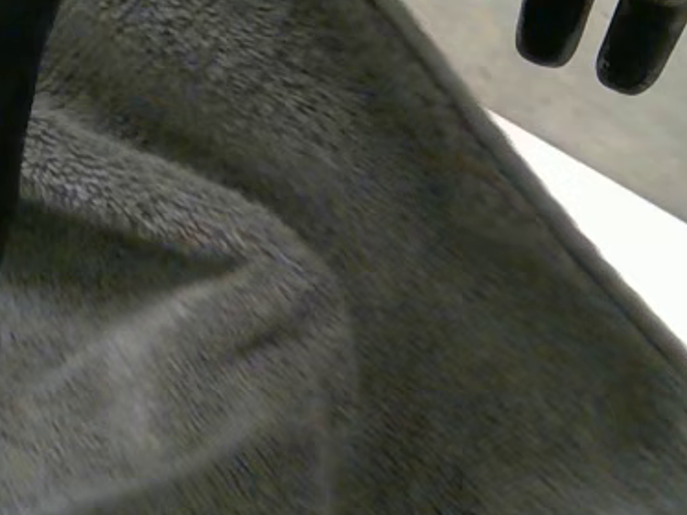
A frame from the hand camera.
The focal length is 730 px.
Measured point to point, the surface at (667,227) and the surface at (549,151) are 0.131 metres apart.
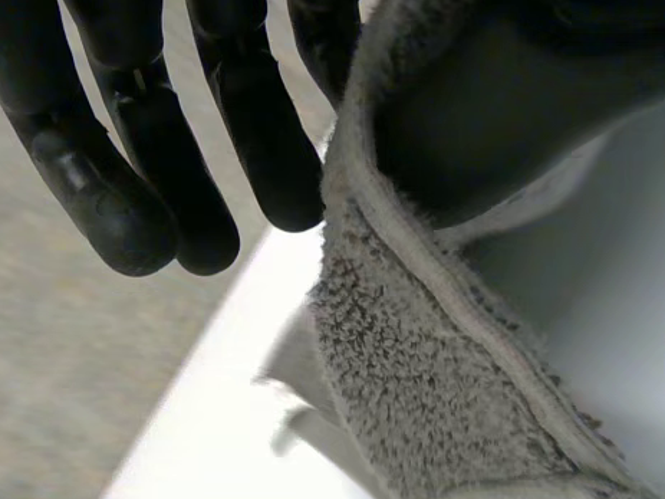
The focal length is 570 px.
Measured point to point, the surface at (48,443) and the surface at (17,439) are 0.031 metres apart.
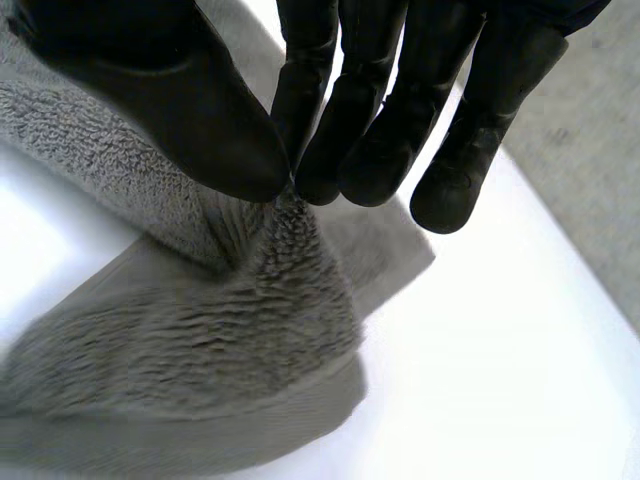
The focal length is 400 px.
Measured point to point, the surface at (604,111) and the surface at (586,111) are 0.020 metres apart.
